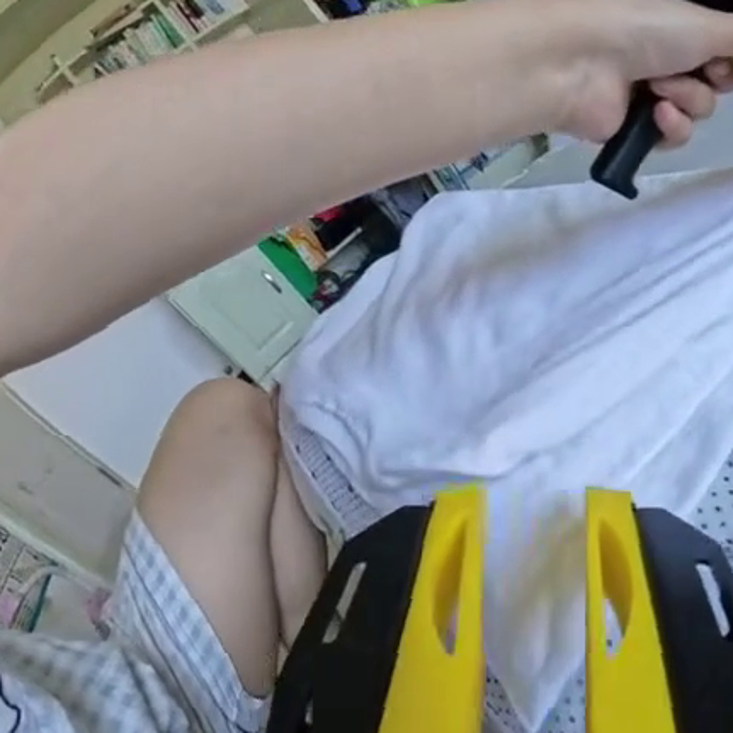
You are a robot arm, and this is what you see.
Input: Is the spot at pixel [152, 426] or is the spot at pixel [687, 179] the farther one from the camera? Answer in a sentence.
Output: The spot at pixel [152, 426] is further away.
Input: What's the distance from my viewpoint to the spot at pixel [568, 204]? Report lengths in inches. Tell me briefly.
Output: Roughly 25.7 in.
Input: Find the difference in distance from the camera, the spot at pixel [276, 286] versus the spot at pixel [477, 203]. Report lengths in inches. Tell me briefly.
Output: Approximately 93.2 in.
Input: Find the depth of the spot at pixel [727, 439]. Report lengths in inches. Tell me briefly.
Output: 10.1 in or so.
Input: Depth of the spot at pixel [295, 237] from the viewer? Report lengths in inches. Tell me briefly.
Output: Maybe 136.0 in.
Input: What is the Euclidean distance between the spot at pixel [295, 237] and the spot at pixel [727, 439]? Report lengths in inches. Tell me briefly.
Output: Approximately 134.4 in.
